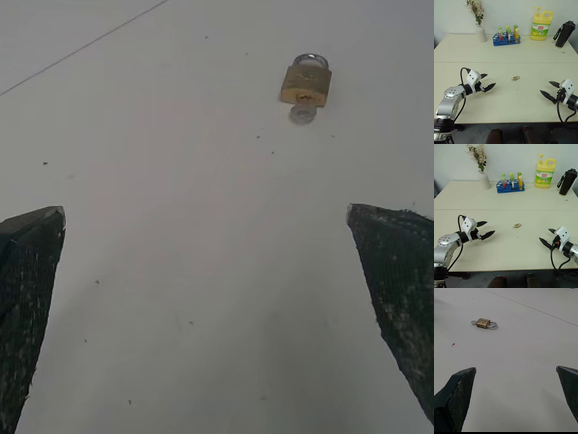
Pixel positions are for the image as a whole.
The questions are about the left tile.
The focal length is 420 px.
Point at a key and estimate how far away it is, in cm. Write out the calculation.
Location: (305, 114)
Edge pixels: (288, 114), (314, 117)
Apparent size = sqrt((314 - 288)^2 + (117 - 114)^2) = 26 px
Actual size: about 1.3 cm
Depth = focal length * actual size / apparent size = 420 * 1.3 / 26 = 21.0 cm
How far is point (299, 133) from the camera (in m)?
0.206
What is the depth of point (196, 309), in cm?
14.8
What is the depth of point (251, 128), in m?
0.211
